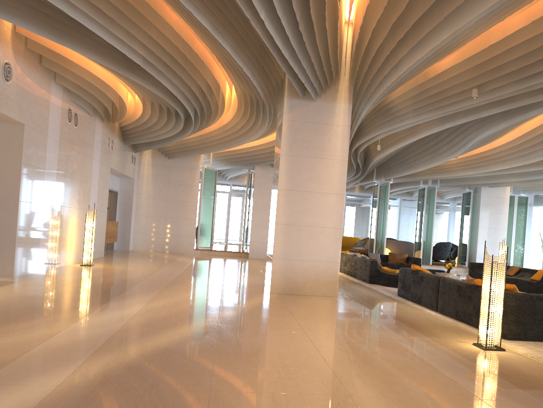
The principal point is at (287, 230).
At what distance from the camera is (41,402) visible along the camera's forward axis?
282 cm

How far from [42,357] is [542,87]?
7.67m

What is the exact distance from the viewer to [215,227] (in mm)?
25404

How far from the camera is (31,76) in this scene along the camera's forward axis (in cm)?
804

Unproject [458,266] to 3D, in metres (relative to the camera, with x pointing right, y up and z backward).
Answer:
(7.01, -1.47, -19.32)

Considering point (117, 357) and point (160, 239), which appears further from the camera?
point (160, 239)

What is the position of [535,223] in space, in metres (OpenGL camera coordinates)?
(10.39, 0.33, -19.69)

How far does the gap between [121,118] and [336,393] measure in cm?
1197

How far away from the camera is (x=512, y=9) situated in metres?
5.36

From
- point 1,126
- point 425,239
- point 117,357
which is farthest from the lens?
point 425,239

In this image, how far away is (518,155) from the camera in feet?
42.4

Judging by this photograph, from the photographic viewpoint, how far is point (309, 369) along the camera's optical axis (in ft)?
12.9

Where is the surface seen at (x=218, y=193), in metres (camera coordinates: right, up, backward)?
(-3.73, 2.03, -25.41)

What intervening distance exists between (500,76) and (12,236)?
8298 millimetres

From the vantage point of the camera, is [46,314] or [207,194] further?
[207,194]

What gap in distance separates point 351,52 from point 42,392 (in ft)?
24.0

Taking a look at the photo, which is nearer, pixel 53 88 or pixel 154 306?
pixel 154 306

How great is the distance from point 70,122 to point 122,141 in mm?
4868

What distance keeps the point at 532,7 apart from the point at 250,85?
15.5 ft

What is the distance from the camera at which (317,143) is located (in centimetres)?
854

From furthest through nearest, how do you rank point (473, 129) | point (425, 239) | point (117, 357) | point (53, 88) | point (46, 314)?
1. point (425, 239)
2. point (473, 129)
3. point (53, 88)
4. point (46, 314)
5. point (117, 357)

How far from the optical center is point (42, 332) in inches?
177

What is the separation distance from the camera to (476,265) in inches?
586
